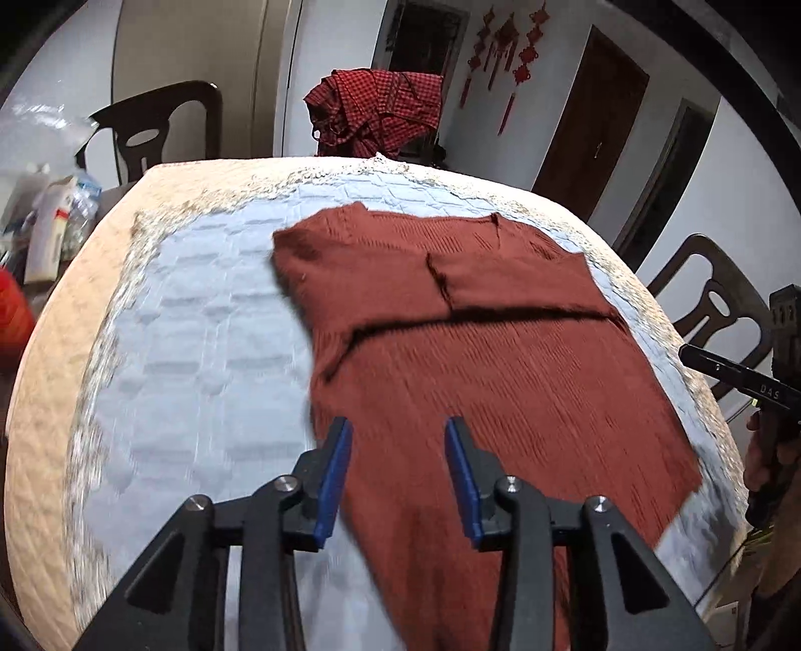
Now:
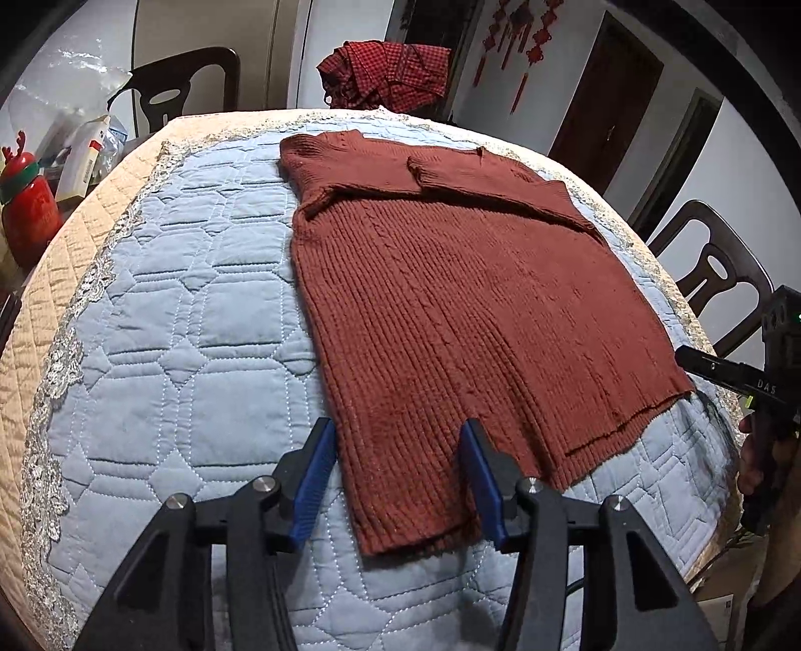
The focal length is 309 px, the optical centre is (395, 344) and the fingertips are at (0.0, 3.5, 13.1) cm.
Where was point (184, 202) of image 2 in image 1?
[166, 330]
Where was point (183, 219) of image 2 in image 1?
[170, 361]
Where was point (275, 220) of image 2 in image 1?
[284, 371]
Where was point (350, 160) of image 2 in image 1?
[361, 266]
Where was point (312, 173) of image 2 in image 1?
[320, 297]
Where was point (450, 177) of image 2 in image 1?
[477, 282]
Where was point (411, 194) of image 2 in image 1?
[439, 319]
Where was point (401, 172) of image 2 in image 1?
[422, 278]
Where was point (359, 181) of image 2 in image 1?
[378, 309]
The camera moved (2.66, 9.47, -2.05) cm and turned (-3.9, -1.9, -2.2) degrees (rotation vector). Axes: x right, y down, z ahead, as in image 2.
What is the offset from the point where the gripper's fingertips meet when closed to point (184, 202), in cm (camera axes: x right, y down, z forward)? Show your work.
Same point in image 1: (166, 330)
Lens distortion: too large to triangulate
Estimated depth ≈ 20.1 cm
Right of the camera ≈ -18.4 cm
Down from the camera ≈ -12.4 cm
Offset = (right, down, depth) - fingertips = (-18.4, -12.4, 20.1) - (0.0, 3.5, 13.1) = (-18.4, -15.9, 7.0) cm
If I closed now, would that point be between the fingertips? no
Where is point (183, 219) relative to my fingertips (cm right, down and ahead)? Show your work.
Same point in image 1: (170, 361)
Lens distortion: too large to triangulate
Estimated depth ≈ 18.7 cm
Right of the camera ≈ -16.8 cm
Down from the camera ≈ -9.9 cm
Offset = (right, down, depth) - fingertips = (-16.8, -9.9, 18.7) - (0.0, 3.5, 13.1) = (-16.8, -13.4, 5.6) cm
If I closed now, would that point be between the fingertips? no
